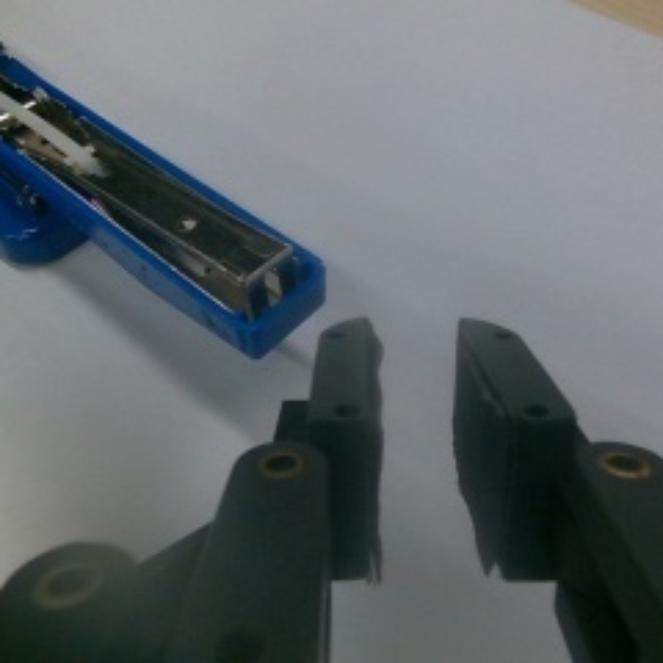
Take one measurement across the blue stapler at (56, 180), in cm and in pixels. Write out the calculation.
Physical size ≈ 4.7 cm
Edges: (6, 255), (101, 116)
Size in pixels = √((101 − 6)² + (255 − 116)²) = 168 px
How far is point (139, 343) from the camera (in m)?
0.158
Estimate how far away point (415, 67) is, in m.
0.240
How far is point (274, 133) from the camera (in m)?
0.212
